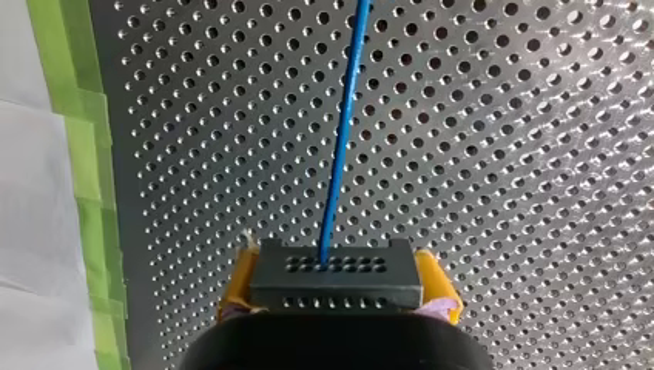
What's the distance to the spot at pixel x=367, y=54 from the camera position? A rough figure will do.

326mm

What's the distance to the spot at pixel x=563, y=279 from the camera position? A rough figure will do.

397mm

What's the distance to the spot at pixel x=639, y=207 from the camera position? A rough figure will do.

352mm

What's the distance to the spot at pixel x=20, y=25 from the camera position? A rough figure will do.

359mm

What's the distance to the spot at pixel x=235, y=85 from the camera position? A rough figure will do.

354mm

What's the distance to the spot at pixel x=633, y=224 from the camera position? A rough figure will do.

360mm

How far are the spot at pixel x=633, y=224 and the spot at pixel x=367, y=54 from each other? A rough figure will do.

242mm

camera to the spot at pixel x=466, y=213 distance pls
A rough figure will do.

379mm

